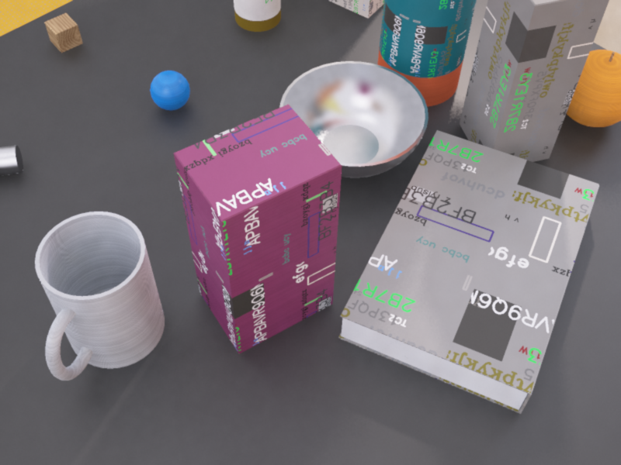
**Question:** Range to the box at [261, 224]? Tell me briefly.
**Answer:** Approximately 52.2 cm.

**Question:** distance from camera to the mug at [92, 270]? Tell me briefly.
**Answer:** 64.3 cm or so.

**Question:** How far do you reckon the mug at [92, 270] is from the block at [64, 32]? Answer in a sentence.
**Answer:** I get 32.9 cm.

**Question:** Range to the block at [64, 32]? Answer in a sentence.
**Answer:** I'd say 84.2 cm.

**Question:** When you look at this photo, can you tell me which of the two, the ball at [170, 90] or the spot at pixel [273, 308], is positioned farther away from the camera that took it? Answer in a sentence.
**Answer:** My answer is the ball at [170, 90].

